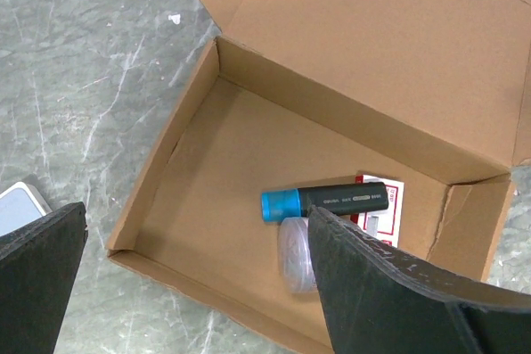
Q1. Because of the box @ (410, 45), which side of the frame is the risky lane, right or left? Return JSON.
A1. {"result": "right"}

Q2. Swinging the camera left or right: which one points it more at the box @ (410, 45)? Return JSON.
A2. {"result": "right"}

